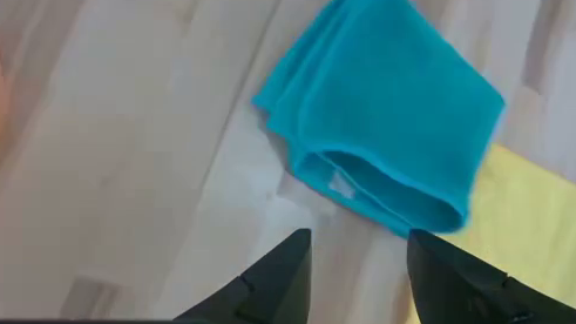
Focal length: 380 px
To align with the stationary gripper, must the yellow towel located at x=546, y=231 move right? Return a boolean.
False

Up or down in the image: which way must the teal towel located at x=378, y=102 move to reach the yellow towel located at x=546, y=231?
Down

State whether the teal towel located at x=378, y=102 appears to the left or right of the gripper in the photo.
Right

